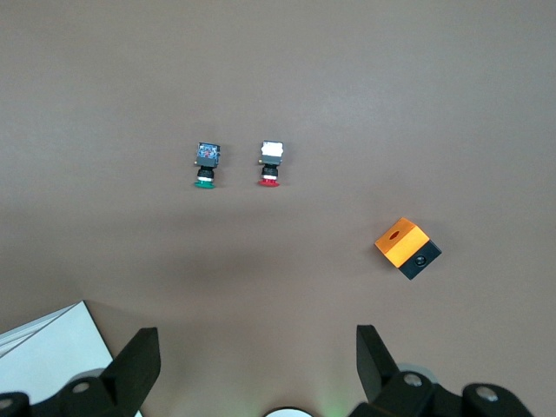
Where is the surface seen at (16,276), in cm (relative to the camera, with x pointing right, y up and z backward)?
(-52.9, -13.5, -67.0)

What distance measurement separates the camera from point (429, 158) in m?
0.60

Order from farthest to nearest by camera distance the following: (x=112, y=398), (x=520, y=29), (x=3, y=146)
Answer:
(x=3, y=146), (x=520, y=29), (x=112, y=398)

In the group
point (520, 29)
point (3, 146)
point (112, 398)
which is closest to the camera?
point (112, 398)

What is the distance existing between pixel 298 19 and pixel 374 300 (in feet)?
1.73

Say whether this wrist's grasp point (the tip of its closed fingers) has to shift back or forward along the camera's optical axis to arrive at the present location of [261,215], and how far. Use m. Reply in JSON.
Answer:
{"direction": "forward", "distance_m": 0.466}

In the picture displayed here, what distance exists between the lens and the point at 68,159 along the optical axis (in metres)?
0.63

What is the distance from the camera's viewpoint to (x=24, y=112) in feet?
2.01

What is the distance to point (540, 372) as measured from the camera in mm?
662

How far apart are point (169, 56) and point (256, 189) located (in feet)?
0.92

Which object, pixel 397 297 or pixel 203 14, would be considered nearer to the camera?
pixel 203 14

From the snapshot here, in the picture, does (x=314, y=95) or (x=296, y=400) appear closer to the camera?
(x=314, y=95)

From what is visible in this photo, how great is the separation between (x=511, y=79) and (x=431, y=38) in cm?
15.5

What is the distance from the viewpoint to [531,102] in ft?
1.88

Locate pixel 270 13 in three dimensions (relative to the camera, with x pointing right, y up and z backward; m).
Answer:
(-0.016, 0.333, -0.566)

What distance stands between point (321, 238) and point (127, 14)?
52.3cm

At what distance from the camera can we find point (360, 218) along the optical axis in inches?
24.53

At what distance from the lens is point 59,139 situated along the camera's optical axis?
62.0cm

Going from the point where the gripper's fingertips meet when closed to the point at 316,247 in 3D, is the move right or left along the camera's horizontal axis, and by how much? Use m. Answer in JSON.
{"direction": "right", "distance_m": 0.080}

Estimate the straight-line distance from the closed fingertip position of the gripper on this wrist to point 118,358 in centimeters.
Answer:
6.4

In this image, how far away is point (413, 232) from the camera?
0.55m

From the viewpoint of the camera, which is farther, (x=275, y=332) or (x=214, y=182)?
(x=275, y=332)

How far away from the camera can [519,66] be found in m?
0.56

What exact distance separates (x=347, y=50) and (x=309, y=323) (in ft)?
1.67

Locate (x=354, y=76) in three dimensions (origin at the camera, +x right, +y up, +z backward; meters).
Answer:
(0.128, 0.230, -0.580)

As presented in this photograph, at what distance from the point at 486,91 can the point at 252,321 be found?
1.967 ft

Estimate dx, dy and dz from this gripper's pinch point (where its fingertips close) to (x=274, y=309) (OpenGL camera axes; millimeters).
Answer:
(1, -137, -498)
